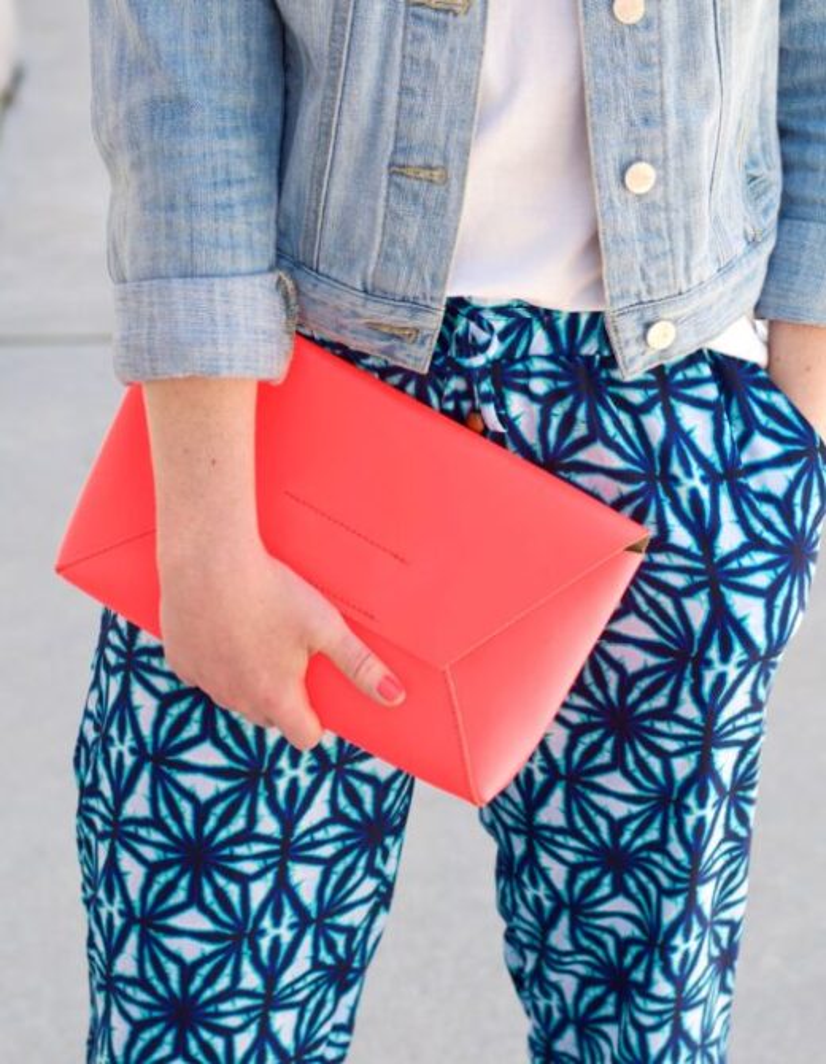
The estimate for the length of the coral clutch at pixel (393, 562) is 0.28 m.
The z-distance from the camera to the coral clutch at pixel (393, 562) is 1.32 m.
